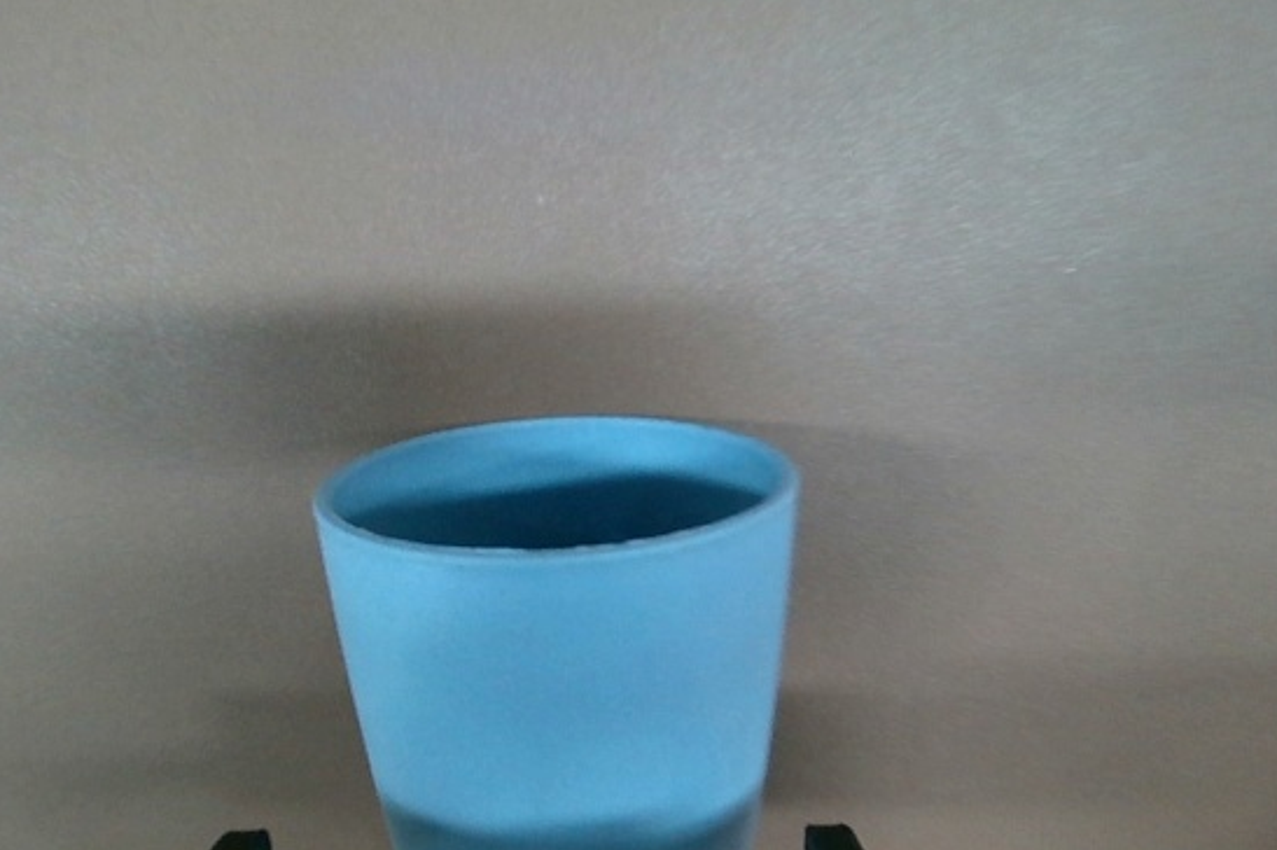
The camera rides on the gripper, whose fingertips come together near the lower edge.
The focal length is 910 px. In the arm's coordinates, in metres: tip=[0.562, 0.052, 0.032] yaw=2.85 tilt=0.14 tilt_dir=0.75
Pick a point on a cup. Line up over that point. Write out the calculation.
Cup: pixel (559, 718)
Going straight down, the gripper lands at: (541, 848)
Offset right in the picture ≈ 0.006 m
Offset up in the picture ≈ 0.038 m
Picture right, in the arm's axes = (cos(yaw), sin(yaw)) = (cos(2.85), sin(2.85)) = (-0.958, 0.287)
Picture up, in the arm's axes = (-sin(yaw), cos(yaw)) = (-0.287, -0.958)
Move = offset right · picture right + offset up · picture up = 0.006 · (-0.958, 0.287) + 0.038 · (-0.287, -0.958) = (-0.017, -0.035) m
Target = tip + move = (0.562, 0.052) + (-0.017, -0.035) = (0.545, 0.017) m
Length of the move = √((-0.017)² + (-0.035)²) = 0.039 m
Lined up before moving (within 0.02 m)? 0.039 ≥ 0.02, so no
